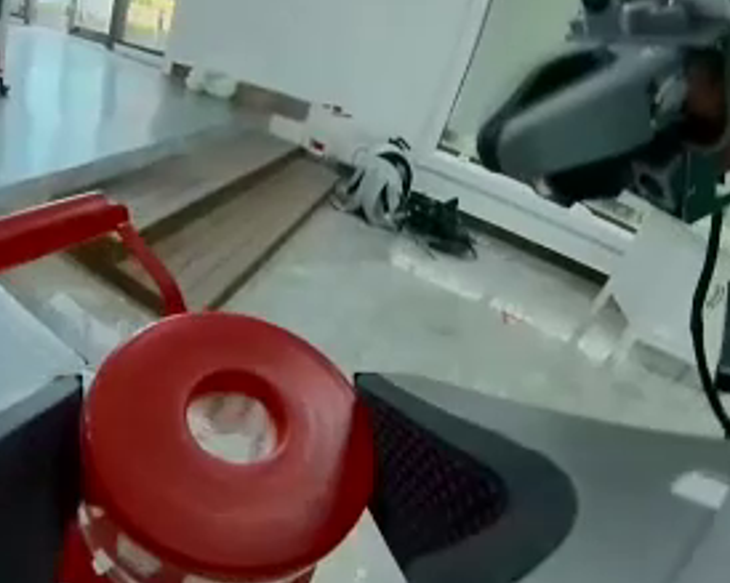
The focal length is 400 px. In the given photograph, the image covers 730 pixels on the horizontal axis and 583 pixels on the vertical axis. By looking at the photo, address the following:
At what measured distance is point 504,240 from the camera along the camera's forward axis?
3.00 m

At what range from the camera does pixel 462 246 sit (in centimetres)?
265.4

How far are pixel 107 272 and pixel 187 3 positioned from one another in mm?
2630

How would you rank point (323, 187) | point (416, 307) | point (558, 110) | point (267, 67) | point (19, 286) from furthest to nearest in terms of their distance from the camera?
point (267, 67) → point (323, 187) → point (416, 307) → point (19, 286) → point (558, 110)

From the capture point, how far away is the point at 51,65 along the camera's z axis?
1.94m

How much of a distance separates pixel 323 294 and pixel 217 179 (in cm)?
71.4

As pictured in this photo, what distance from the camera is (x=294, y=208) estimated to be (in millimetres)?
1994

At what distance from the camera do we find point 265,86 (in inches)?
106.66

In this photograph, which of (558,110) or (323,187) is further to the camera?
(323,187)

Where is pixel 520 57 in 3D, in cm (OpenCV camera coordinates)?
(115.2, -149.6, 252.2)

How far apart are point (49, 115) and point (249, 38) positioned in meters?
1.76

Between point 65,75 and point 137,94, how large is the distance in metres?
0.57

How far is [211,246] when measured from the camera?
1.45m

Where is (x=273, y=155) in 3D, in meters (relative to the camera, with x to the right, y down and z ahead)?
(-0.514, -0.792, 2.235)

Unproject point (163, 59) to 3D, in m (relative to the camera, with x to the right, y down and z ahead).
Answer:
(-1.608, -1.940, 2.697)

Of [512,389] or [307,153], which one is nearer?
[512,389]

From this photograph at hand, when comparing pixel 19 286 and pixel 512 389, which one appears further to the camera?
pixel 512 389

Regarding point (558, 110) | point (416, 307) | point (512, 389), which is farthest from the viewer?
point (416, 307)

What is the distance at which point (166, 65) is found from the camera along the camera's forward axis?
8.933ft

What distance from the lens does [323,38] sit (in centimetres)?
248.5

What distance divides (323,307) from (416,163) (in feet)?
5.44

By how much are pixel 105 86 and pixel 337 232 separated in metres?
1.78

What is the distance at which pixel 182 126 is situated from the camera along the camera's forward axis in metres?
1.83
